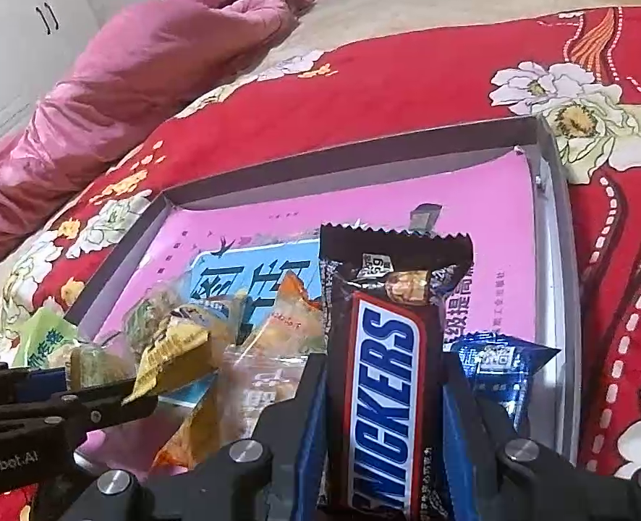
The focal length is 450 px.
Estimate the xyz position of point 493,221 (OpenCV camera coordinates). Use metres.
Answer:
(0.084, -0.019, 0.206)

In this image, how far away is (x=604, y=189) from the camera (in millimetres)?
190

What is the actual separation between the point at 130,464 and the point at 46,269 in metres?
0.290

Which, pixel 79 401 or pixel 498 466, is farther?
pixel 79 401

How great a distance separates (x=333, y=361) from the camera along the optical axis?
10.4cm

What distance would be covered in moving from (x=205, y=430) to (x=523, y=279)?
142 mm

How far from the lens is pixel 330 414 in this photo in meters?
0.101

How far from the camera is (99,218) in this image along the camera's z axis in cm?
43.0

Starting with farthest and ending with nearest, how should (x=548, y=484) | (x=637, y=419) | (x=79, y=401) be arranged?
(x=79, y=401) > (x=637, y=419) > (x=548, y=484)

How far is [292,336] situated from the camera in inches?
6.82

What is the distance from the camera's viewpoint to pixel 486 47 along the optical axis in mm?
410

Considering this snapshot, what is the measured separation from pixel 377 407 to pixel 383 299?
0.026 m

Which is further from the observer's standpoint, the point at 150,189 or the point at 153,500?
the point at 150,189

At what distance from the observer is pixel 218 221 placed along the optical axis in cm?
33.1

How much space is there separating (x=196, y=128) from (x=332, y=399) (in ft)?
1.697

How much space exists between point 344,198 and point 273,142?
171 mm

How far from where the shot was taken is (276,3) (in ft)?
3.446

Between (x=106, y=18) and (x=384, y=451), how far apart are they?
3.181 meters

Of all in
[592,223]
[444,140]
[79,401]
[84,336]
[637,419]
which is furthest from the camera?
[84,336]

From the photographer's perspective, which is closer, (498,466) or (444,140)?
(498,466)

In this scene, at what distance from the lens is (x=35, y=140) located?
690 millimetres

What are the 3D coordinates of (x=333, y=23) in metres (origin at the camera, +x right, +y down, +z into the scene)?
(0.014, -0.524, 0.888)

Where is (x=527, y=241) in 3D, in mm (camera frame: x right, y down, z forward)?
(93, -9, 185)
